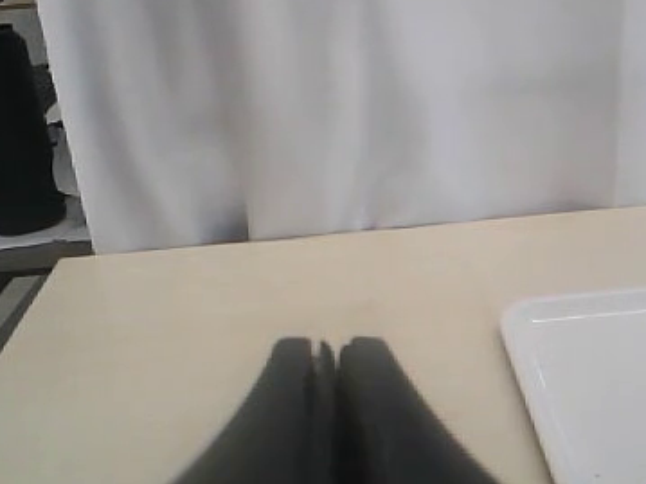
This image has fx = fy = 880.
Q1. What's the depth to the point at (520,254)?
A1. roughly 69 cm

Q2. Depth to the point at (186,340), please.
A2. roughly 63 cm

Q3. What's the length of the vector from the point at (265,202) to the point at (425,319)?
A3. roughly 20 cm

